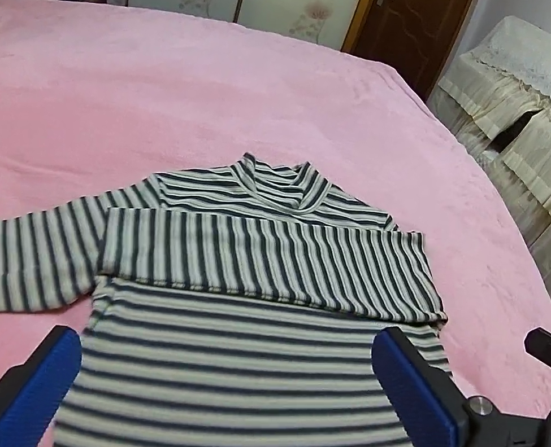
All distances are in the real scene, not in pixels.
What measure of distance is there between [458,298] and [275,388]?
33.4 cm

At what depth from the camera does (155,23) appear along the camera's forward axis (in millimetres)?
1083

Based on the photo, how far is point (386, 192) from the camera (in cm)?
61.6

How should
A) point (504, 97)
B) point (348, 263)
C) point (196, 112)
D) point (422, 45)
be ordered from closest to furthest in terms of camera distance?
point (348, 263), point (196, 112), point (504, 97), point (422, 45)

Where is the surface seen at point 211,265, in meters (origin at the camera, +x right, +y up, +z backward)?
(-0.069, -0.045, -0.368)

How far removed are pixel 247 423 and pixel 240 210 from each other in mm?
264

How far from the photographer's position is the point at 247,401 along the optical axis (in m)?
0.280

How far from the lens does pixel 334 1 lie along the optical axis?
71.04 inches

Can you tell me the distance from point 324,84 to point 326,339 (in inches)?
32.62

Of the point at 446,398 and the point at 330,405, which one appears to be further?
the point at 330,405

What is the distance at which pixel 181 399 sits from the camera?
0.261 m

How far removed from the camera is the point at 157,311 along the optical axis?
0.312m

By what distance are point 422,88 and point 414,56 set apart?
298 millimetres

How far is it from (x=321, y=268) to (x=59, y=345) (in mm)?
357

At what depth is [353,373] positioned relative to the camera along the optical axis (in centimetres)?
33.3

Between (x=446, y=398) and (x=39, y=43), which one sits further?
(x=39, y=43)

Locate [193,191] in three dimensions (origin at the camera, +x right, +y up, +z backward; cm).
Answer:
(-10.7, 4.2, -44.6)

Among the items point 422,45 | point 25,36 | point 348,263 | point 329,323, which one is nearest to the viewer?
point 329,323

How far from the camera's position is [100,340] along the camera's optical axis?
0.888ft

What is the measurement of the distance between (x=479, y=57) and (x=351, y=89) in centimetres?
122.7

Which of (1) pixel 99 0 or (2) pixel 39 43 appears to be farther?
(1) pixel 99 0

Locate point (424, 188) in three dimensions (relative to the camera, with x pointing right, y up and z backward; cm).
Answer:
(31.3, 7.2, -67.7)

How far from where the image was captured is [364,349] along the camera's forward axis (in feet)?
1.178
